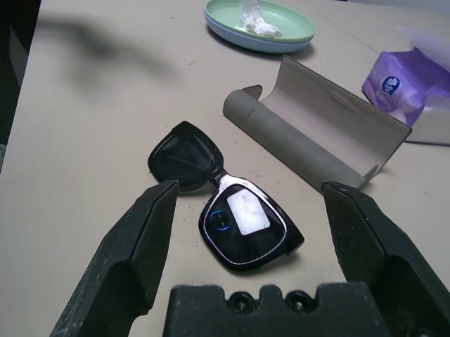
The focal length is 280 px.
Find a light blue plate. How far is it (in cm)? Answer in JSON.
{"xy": [264, 45], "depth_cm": 40.1}
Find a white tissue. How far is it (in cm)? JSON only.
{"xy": [252, 21], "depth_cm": 40.8}
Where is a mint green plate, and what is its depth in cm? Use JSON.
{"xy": [297, 28], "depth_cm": 49.0}
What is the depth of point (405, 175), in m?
0.27
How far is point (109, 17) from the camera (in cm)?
40.9
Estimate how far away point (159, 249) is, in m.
0.10
